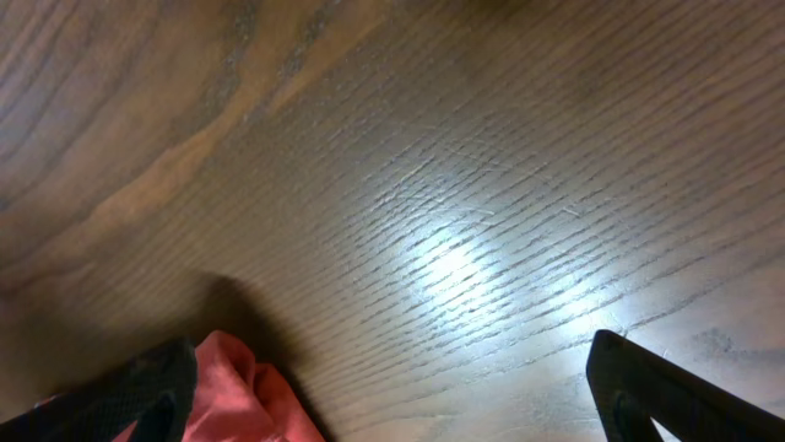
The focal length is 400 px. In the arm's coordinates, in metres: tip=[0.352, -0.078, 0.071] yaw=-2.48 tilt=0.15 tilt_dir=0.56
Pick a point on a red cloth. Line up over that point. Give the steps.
Red cloth: pixel (247, 404)
Where the gripper would land: (419, 224)
Offset right in the picture ≈ -0.076 m
Offset up in the picture ≈ -0.085 m
Picture right, in the arm's axes = (cos(yaw), sin(yaw)) = (cos(-2.48), sin(-2.48)) = (-0.789, -0.614)
Picture up, in the arm's axes = (-sin(yaw), cos(yaw)) = (0.614, -0.789)
Move = offset right · picture right + offset up · picture up = -0.076 · (-0.789, -0.614) + (-0.085) · (0.614, -0.789) = (0.008, 0.114) m
Goal = tip + move = (0.352, -0.078) + (0.008, 0.114) = (0.360, 0.036) m
Distance to move = √(0.008² + 0.114²) = 0.114 m
Lined up to begin with (within 0.02 m)? 0.114 ≥ 0.02, so no
